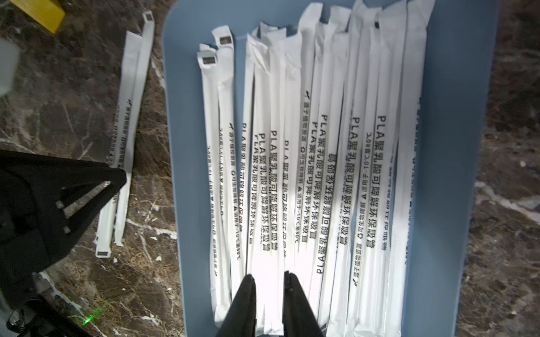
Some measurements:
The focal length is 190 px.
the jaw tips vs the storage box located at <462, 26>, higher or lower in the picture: lower
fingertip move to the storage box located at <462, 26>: 0.106m right, then 0.109m up, then 0.064m forward
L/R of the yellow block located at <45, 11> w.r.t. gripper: left
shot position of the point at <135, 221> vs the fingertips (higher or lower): higher
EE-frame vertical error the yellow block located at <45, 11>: 0.142m up
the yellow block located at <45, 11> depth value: 0.201m
